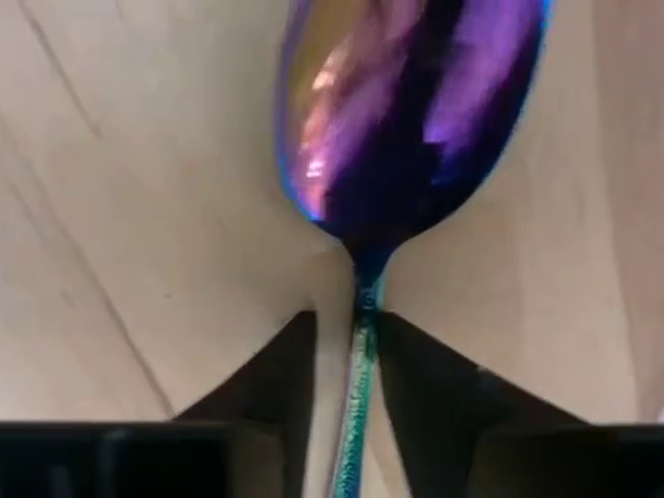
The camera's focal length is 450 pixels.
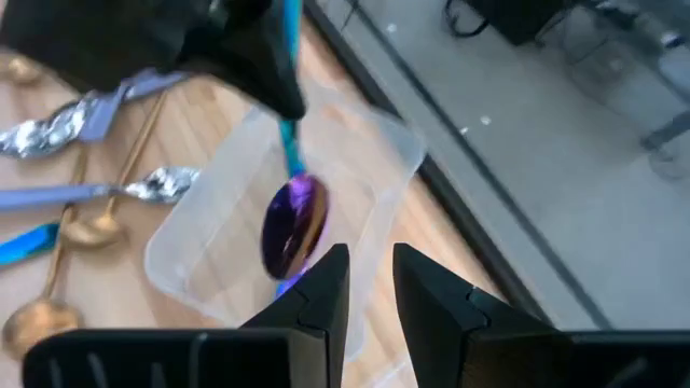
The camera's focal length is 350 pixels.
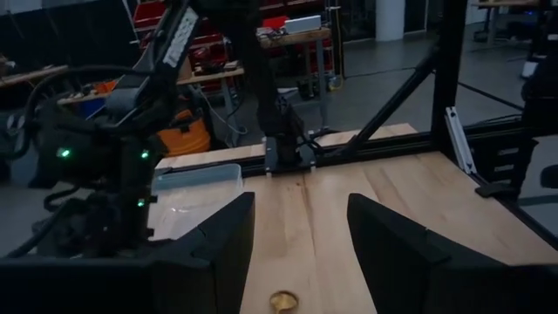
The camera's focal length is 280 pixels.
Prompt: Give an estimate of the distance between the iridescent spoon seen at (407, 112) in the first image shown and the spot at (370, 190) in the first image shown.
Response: 1.5cm.

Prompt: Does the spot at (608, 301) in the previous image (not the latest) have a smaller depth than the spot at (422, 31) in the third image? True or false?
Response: True.

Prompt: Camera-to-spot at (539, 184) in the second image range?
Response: 162.4cm.

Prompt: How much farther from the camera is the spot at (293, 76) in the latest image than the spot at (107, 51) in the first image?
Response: 346.6cm.

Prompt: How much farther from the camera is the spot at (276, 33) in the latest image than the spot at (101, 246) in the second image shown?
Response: 212.7cm.

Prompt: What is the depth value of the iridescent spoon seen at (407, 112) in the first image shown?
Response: 7.9cm.

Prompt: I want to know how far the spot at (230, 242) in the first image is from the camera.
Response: 9.3cm.

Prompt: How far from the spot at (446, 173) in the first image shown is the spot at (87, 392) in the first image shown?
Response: 9.7cm.

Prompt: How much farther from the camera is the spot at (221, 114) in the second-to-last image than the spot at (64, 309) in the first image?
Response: 25.4cm.

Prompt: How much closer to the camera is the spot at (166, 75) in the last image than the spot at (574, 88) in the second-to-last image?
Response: 171.0cm.

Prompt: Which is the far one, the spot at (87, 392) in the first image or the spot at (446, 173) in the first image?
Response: The spot at (87, 392) in the first image.

